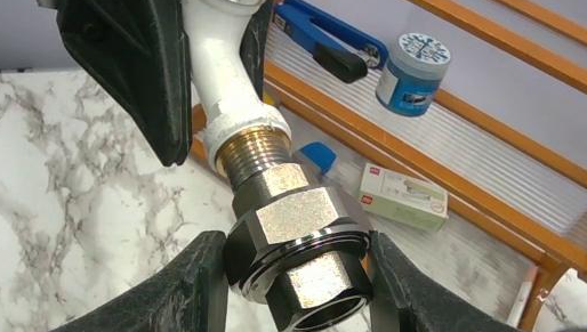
How far is pixel (251, 59) from where the picture was taken? Give it in millimetres. Roughly is fine.
approx. 184 millimeters

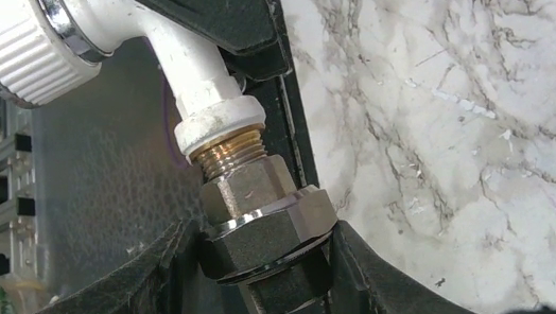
How far is pixel (380, 288) from where the picture was taken? Give it in millimetres. Roughly is fine.
approx. 90 millimeters

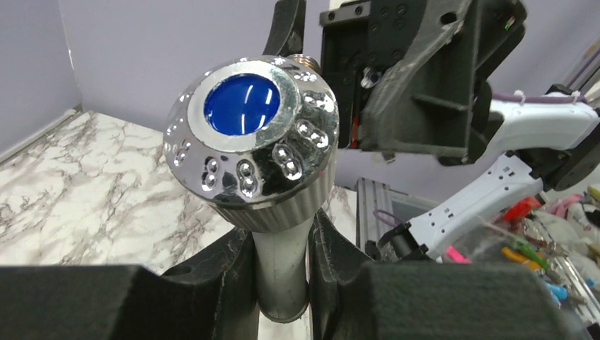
How far is pixel (209, 38) from where the picture was taken? Give it in millimetres. Roughly is fine.
approx. 654 millimeters

